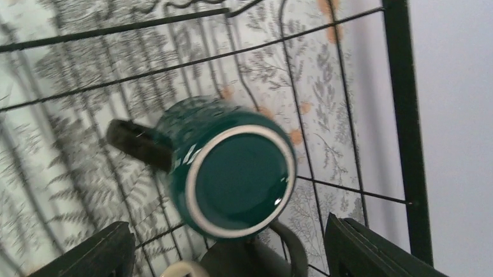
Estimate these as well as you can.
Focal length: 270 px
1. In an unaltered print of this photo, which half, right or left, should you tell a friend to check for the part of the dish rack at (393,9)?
right
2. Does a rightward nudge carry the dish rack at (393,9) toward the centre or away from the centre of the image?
away from the centre
